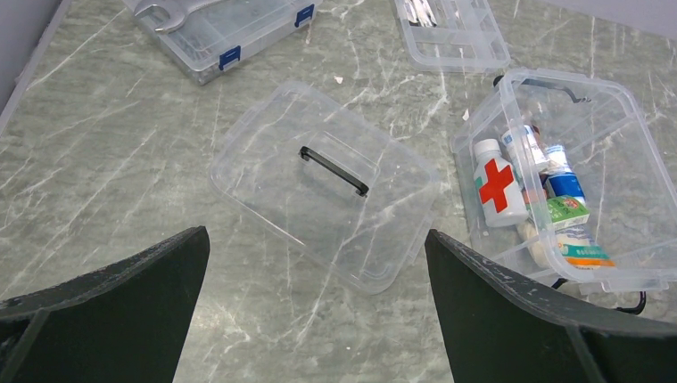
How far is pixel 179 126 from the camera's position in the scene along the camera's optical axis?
40.9cm

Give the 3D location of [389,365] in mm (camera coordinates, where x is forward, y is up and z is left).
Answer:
(364, -165, -48)

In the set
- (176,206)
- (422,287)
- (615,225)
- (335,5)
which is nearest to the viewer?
(176,206)

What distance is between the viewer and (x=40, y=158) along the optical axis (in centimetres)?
36.1

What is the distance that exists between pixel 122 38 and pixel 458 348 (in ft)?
1.58

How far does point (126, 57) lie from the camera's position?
42.6cm

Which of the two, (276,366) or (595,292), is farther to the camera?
(595,292)

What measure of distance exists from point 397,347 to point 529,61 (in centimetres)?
48.1

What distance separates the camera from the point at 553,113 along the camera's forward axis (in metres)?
0.47

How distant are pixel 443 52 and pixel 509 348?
522mm

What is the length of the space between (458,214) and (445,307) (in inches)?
13.46

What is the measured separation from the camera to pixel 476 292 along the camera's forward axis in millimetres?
100

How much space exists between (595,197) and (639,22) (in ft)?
1.49

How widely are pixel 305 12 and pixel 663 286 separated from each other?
465 mm

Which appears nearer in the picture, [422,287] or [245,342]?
[245,342]

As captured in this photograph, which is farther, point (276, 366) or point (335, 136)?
point (335, 136)

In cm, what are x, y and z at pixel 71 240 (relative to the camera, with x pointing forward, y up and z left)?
(33.9, -4.5, 24.0)

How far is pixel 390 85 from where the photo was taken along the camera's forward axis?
1.659 ft

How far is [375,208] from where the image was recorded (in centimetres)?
42.7

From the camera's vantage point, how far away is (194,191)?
385 millimetres

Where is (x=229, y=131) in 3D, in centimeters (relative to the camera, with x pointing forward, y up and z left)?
(42.0, 6.6, 11.9)

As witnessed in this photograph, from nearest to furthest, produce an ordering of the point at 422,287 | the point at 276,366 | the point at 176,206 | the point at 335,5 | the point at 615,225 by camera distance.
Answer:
the point at 276,366 < the point at 176,206 < the point at 422,287 < the point at 615,225 < the point at 335,5

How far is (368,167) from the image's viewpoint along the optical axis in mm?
447
